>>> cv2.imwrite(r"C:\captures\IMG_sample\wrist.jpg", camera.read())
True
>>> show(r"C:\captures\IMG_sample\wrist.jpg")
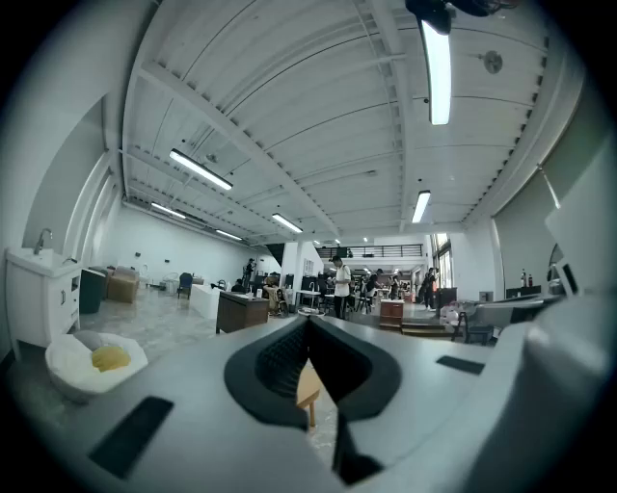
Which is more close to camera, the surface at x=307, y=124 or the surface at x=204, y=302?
The surface at x=307, y=124.

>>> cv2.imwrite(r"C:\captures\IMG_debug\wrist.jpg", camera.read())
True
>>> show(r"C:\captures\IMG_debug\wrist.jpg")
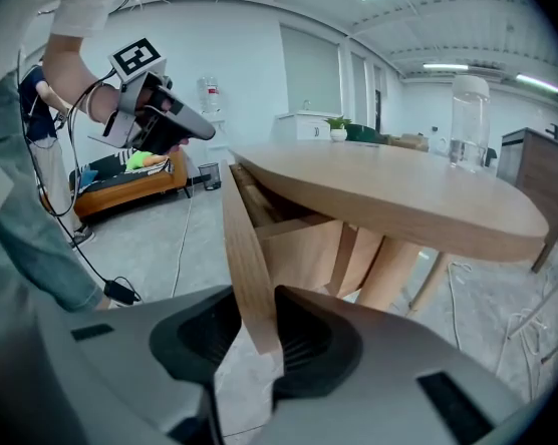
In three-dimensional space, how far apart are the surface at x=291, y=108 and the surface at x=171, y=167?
~2.10 metres.

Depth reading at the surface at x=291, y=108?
~2.11 metres.

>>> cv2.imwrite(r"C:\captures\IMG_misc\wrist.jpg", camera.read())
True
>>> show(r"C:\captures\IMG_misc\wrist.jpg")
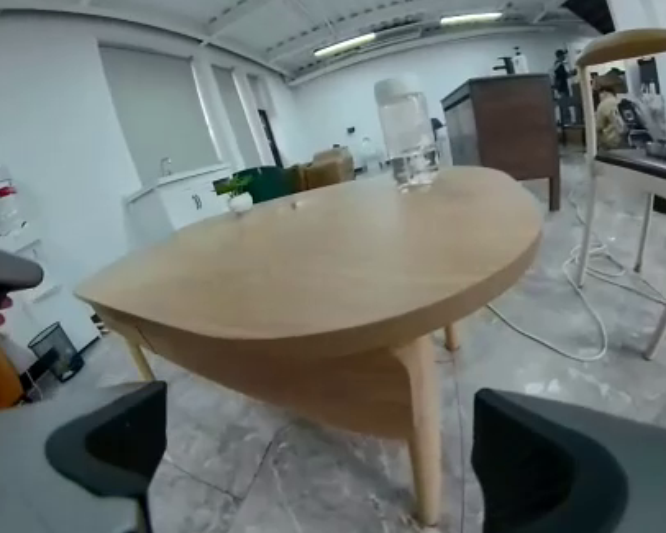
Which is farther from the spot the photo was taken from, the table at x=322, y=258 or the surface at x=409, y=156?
The surface at x=409, y=156.

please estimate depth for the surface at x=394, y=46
~3.89 metres.

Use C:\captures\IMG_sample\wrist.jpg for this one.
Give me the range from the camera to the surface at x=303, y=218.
~4.07 metres.

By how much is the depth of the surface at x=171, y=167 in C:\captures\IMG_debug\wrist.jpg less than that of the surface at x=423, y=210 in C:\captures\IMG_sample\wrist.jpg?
1.19 metres.

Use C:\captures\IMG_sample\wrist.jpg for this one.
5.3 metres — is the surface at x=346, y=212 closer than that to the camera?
Yes.

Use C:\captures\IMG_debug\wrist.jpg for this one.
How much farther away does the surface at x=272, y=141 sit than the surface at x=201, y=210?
~0.99 metres.

